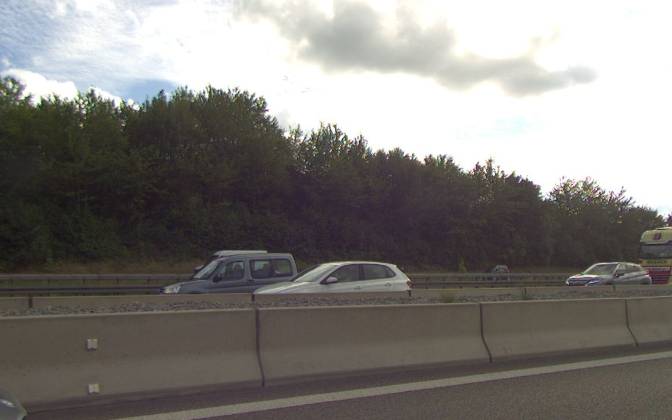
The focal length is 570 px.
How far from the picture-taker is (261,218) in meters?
53.8

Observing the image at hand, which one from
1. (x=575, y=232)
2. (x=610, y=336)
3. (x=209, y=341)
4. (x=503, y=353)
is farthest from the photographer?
(x=575, y=232)

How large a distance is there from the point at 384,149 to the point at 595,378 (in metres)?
59.4

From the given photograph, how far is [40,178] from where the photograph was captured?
46669mm

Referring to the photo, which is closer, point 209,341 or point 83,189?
point 209,341

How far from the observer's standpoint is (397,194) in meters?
63.7

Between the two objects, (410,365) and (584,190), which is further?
(584,190)

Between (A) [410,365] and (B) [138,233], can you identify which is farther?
(B) [138,233]

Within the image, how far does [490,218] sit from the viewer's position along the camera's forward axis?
2736 inches

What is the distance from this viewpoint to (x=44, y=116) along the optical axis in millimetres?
43907

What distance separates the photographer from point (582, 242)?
7493cm

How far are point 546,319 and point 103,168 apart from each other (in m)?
43.7

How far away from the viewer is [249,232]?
5257cm

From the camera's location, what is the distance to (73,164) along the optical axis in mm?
43763

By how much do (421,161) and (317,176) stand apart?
15.7 meters

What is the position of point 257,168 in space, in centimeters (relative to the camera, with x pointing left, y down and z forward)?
(819, -410, 5945)

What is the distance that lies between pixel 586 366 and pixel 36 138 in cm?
4794

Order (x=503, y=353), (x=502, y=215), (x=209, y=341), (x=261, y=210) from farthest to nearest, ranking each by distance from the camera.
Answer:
(x=502, y=215), (x=261, y=210), (x=503, y=353), (x=209, y=341)

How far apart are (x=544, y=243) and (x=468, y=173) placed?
44.4 ft

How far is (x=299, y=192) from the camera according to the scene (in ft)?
194

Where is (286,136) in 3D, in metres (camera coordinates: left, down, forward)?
(5.12, -7.22, 59.47)

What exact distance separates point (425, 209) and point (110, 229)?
33.7 meters

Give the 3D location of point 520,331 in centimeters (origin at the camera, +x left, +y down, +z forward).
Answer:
(-280, 178, 859)
